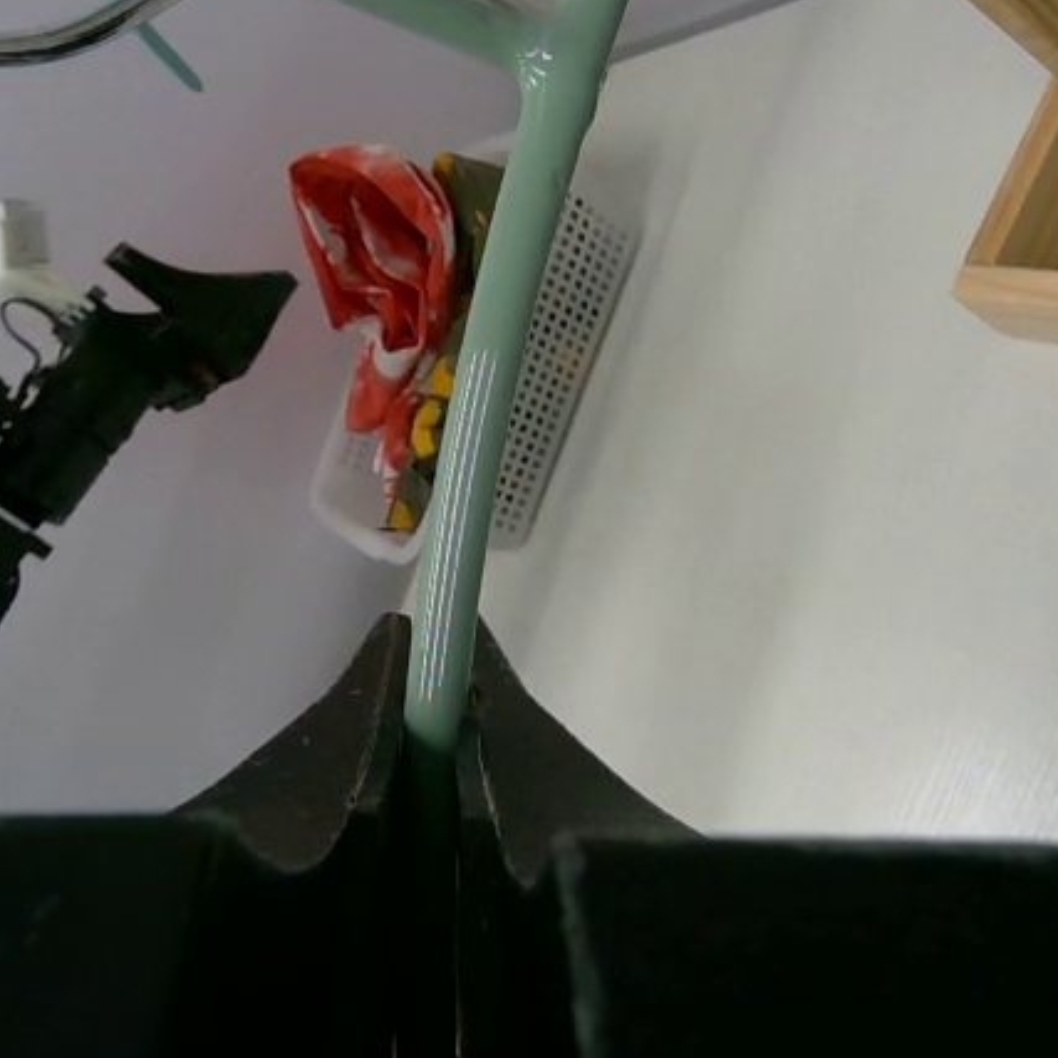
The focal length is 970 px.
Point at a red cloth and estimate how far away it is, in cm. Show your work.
Position in the image: (375, 216)
Edges: (358, 147), (413, 375)
Span in the image = √((413 - 358)² + (375 - 147)²) = 235 px
True span ≈ 15.9 cm
Depth = focal length · true span / span in the image = 970 · 15.9 / 235 = 65.6 cm
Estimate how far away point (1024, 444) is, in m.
0.442
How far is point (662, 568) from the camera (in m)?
0.621
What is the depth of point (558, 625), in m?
0.695
